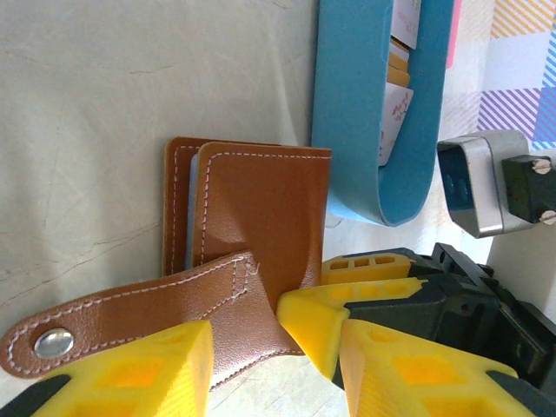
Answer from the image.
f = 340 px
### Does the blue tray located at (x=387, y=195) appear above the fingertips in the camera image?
yes

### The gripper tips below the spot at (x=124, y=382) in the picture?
no

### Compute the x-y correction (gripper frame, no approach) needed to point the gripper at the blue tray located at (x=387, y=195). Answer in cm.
right by 8.1 and down by 2.6

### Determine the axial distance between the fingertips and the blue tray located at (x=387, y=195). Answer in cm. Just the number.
15.6

